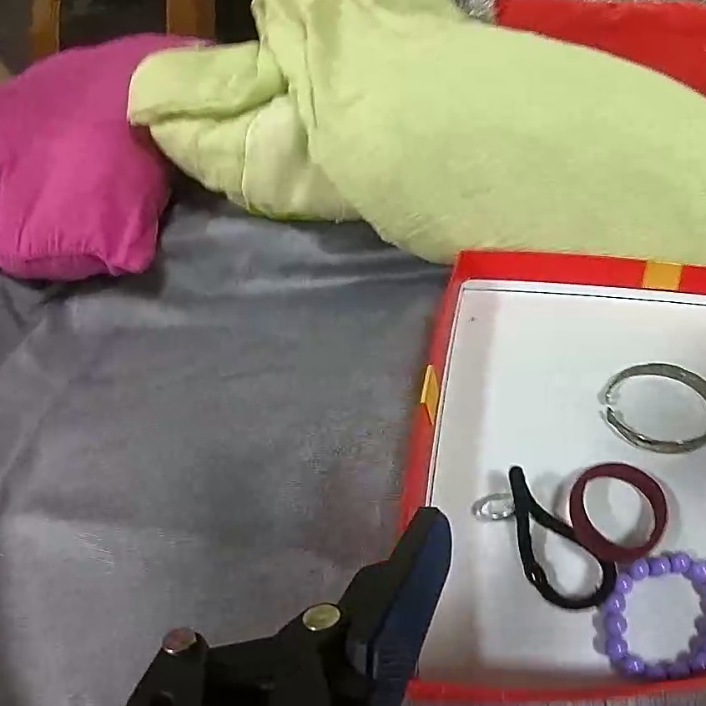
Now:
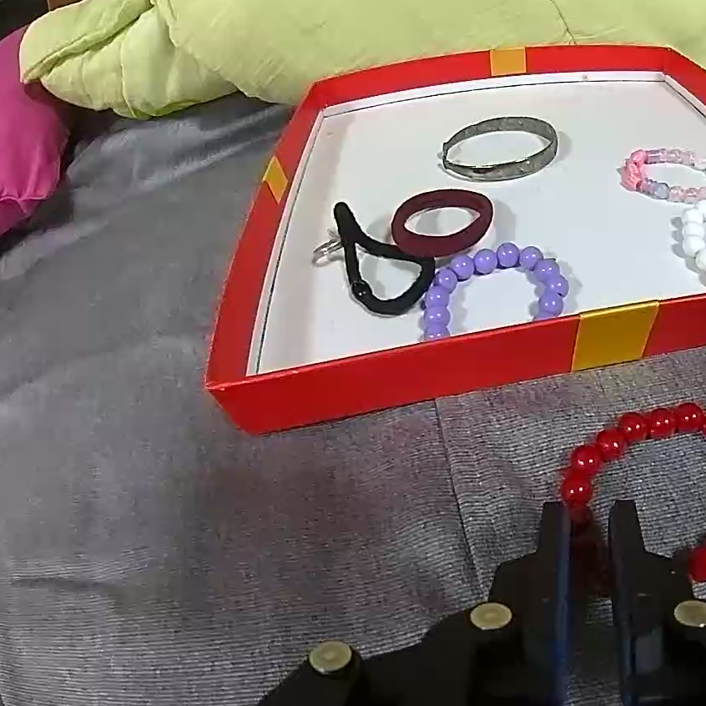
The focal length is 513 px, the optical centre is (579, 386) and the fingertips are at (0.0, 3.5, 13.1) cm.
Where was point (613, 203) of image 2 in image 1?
out of view
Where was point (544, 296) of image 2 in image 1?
out of view
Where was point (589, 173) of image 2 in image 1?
out of view
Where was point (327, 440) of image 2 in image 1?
out of view
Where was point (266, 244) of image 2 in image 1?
[423, 482]
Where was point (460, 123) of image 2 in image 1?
[620, 358]
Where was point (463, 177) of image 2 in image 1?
[628, 440]
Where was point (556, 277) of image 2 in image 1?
out of view
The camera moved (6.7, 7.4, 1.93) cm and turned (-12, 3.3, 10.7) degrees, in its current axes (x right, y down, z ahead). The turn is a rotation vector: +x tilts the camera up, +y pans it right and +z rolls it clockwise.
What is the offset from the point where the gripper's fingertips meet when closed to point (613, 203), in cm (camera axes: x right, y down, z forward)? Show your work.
Match in image 1: out of view, so can't triangulate
Depth by eye ~ 22.9 cm
Right of the camera ~ 1.6 cm
Down from the camera ~ -8.6 cm
From the fingertips = (right, down, depth) - fingertips = (1.6, -8.6, 22.9) - (0.0, 3.5, 13.1) = (1.6, -12.1, 9.8) cm
Between the fingers? no
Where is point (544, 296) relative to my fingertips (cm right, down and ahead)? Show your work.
Match in image 1: out of view, so can't triangulate
Depth by eye ~ 18.3 cm
Right of the camera = (x - centre x) * depth / focal length = (544 - 579) * 18.3 / 513 = -1.2 cm
Down from the camera = (y - centre y) * depth / focal length = (296 - 386) * 18.3 / 513 = -3.2 cm
From the fingertips = (right, down, depth) - fingertips = (-1.2, -3.2, 18.3) - (0.0, 3.5, 13.1) = (-1.2, -6.7, 5.2) cm
Between the fingers? no
